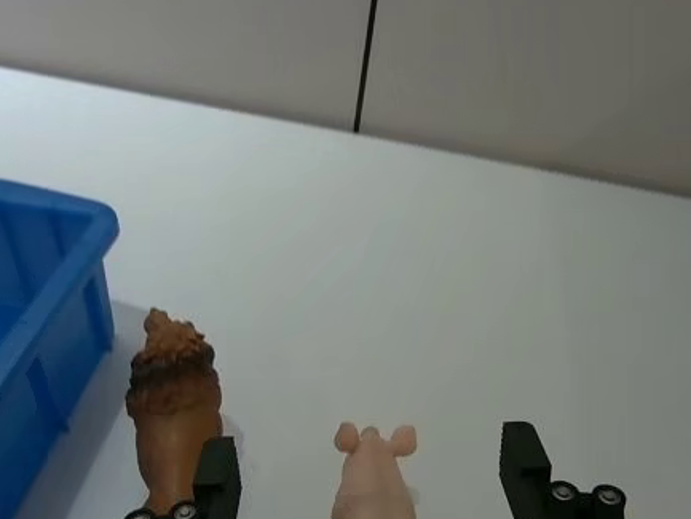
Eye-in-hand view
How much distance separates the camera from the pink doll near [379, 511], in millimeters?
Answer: 202 mm.
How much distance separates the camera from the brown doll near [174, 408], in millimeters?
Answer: 224 mm.
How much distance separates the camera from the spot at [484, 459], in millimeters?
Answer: 289 mm.
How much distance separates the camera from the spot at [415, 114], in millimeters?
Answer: 483 mm.
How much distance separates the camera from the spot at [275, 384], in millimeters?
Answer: 309 mm.
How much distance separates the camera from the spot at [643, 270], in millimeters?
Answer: 408 mm.
